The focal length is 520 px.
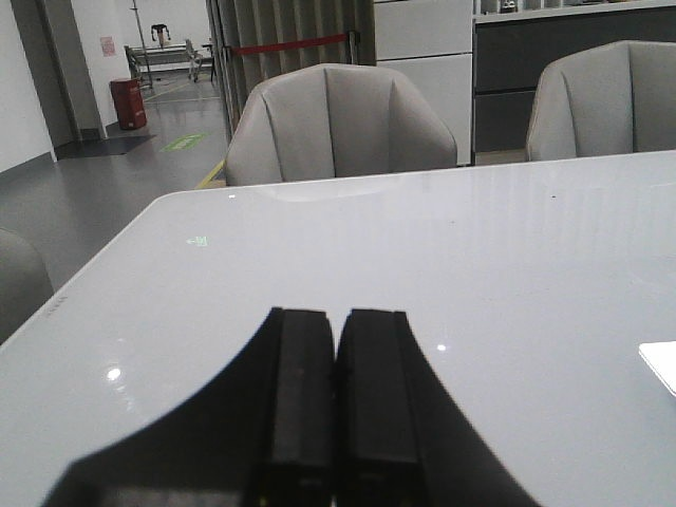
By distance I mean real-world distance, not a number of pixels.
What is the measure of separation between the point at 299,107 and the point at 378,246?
622 mm

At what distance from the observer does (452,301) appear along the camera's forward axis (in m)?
0.495

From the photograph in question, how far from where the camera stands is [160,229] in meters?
0.751

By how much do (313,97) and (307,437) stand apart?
114.3 cm

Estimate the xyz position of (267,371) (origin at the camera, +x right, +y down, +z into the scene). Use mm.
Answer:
(-12, 24, 88)

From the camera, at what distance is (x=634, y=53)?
105.7 cm

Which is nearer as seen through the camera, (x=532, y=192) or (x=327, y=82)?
(x=532, y=192)

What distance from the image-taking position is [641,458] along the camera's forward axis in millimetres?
310

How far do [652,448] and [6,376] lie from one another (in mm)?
495

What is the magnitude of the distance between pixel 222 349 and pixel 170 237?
0.311 metres

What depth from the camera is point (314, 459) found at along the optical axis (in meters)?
0.072

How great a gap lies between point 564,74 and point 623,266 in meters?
0.648

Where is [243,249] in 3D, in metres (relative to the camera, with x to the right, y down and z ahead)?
(-0.121, 0.025, 0.656)

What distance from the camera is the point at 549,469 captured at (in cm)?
31.0

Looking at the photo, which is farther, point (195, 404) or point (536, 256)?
point (536, 256)

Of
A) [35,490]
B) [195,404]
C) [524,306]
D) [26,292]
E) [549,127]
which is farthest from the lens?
[549,127]

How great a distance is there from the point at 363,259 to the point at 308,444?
0.524 metres

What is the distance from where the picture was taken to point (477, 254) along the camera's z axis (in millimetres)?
585

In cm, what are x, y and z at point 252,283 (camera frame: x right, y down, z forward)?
(-9.4, 5.9, 56.8)

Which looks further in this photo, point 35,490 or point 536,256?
point 536,256

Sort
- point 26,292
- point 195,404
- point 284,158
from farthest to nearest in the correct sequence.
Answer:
point 284,158
point 26,292
point 195,404

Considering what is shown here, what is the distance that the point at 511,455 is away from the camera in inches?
12.68

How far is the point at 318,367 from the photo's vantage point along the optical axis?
94 millimetres
